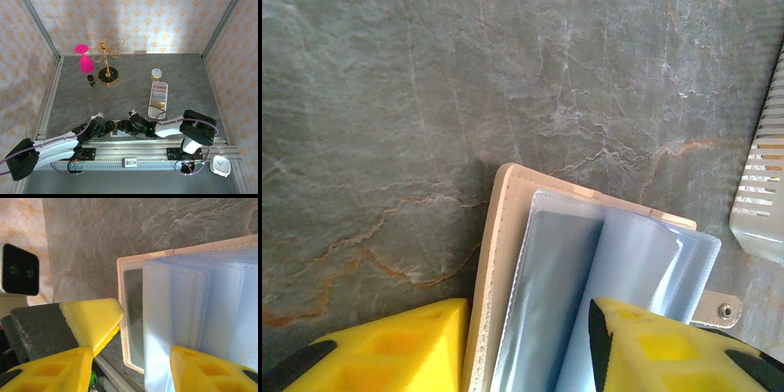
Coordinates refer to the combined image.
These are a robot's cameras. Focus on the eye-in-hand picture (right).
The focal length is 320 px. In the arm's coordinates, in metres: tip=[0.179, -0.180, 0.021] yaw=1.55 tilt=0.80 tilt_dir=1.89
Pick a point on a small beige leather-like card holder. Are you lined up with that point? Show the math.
Small beige leather-like card holder: at (507, 204)
Where the gripper would land if lowered straight down: (513, 310)
Error right in the image ≈ -0.002 m
Error up in the image ≈ 0.033 m
Image right, in the arm's axes = (cos(yaw), sin(yaw)) = (cos(1.55), sin(1.55)) = (0.021, 1.000)
Image up, in the arm's axes = (-sin(yaw), cos(yaw)) = (-1.000, 0.021)
Move = error right · image right + error up · image up = -0.002 · (0.021, 1.000) + 0.033 · (-1.000, 0.021) = (-0.033, -0.001) m
Goal = tip + move = (0.179, -0.180) + (-0.033, -0.001) = (0.146, -0.181) m
Length of the move = √((-0.033)² + (-0.001)²) = 0.033 m
Lined up (within 0.02 m)? 0.033 ≥ 0.02, so no
